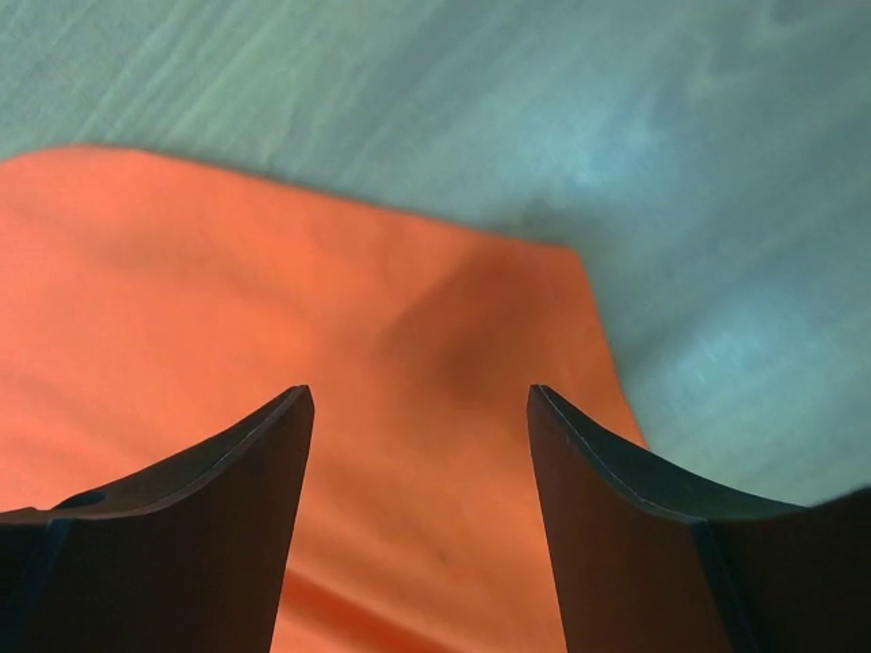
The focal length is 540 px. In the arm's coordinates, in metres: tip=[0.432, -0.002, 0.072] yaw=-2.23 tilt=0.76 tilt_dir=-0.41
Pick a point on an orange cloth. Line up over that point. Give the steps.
Orange cloth: at (173, 291)
Going straight down, the gripper lands at: (455, 362)
Gap right in the picture ≈ -0.118 m
Gap up in the picture ≈ 0.026 m
Picture right, in the arm's axes = (cos(yaw), sin(yaw)) = (cos(-2.23), sin(-2.23)) = (-0.612, -0.790)
Picture up, in the arm's axes = (-sin(yaw), cos(yaw)) = (0.790, -0.612)
Move = gap right × picture right + gap up × picture up = -0.118 × (-0.612, -0.790) + 0.026 × (0.790, -0.612) = (0.093, 0.077) m
Goal = tip + move = (0.432, -0.002) + (0.093, 0.077) = (0.525, 0.075) m
Length of the move = √(0.093² + 0.077²) = 0.121 m
Lined up already (within 0.02 m)? 0.121 ≥ 0.02, so no
